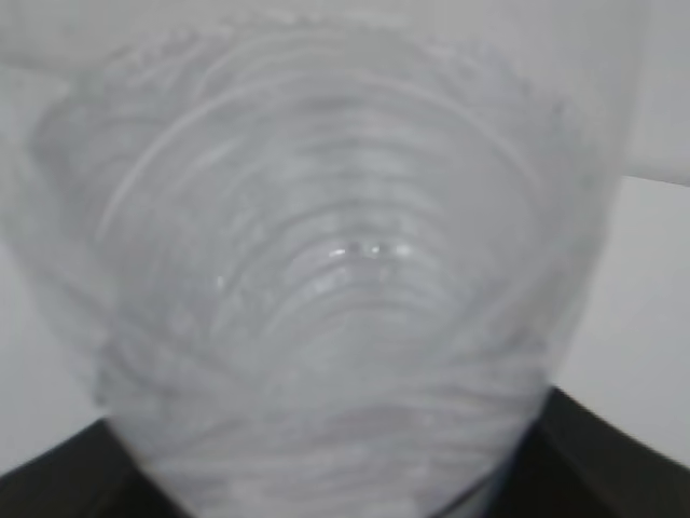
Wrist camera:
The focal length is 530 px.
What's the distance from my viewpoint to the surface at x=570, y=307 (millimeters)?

approximately 329 millimeters

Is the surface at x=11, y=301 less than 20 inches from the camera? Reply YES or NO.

YES

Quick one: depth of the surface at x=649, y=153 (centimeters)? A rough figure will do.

approximately 42 centimeters

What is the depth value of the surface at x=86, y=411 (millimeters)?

approximately 265 millimeters

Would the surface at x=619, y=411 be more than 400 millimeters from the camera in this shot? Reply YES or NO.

NO

